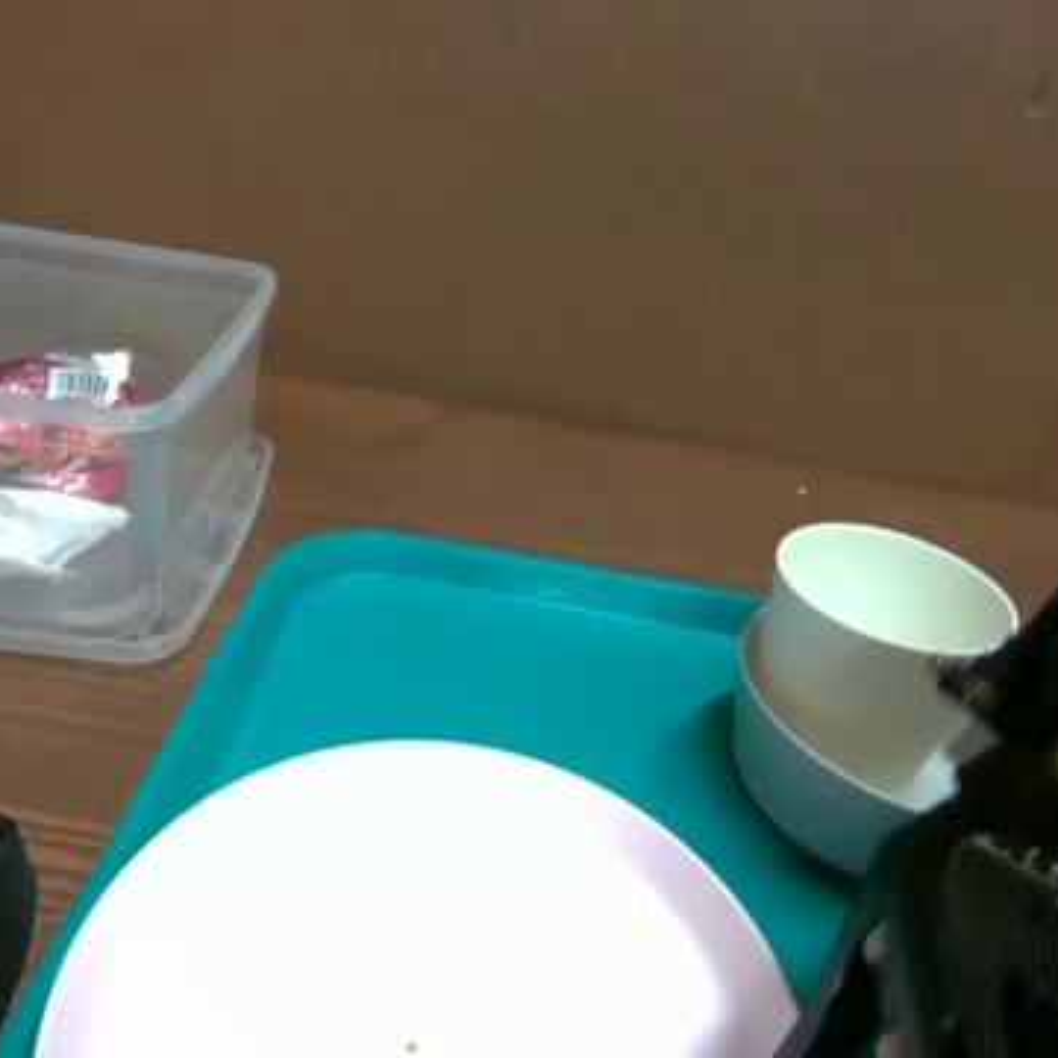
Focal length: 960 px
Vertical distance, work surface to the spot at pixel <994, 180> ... 185 mm
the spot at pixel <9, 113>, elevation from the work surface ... 131 mm
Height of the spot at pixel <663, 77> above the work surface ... 207 mm
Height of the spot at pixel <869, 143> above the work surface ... 193 mm
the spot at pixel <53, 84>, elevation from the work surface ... 151 mm
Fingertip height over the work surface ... 167 mm
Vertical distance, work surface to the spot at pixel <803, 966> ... 0 mm
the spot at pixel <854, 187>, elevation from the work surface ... 169 mm
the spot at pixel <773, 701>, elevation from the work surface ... 49 mm
